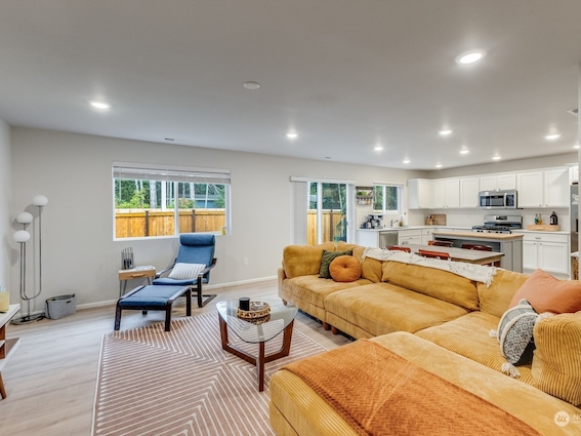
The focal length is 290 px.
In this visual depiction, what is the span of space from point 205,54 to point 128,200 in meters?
3.31

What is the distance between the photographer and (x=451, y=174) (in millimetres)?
7461

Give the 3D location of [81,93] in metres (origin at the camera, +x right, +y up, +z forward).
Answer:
(-1.89, 1.13, 2.74)

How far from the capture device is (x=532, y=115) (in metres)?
3.23

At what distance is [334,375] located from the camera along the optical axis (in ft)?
4.86

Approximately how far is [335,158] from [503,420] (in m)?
5.38

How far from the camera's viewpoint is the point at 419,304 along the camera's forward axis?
2.57m

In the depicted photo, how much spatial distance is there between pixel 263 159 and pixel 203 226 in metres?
1.66

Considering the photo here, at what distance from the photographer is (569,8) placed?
4.90 feet

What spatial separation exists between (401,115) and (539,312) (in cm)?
239

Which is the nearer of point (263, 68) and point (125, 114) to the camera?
point (263, 68)

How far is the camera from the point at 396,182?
7.52m

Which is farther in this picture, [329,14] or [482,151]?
[482,151]

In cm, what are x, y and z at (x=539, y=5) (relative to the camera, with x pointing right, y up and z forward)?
(131, 111, 148)

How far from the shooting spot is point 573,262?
3479 mm

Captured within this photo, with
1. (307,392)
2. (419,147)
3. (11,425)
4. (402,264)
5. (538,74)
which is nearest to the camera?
(307,392)

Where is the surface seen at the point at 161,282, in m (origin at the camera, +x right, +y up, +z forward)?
(-1.68, -0.85, 3.90)

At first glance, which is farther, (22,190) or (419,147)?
(419,147)

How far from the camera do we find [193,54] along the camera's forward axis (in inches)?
81.0

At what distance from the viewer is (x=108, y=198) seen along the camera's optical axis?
4.38 m

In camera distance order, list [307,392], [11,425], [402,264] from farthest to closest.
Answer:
1. [402,264]
2. [11,425]
3. [307,392]

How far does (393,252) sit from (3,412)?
3560 mm

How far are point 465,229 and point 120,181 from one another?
7324mm
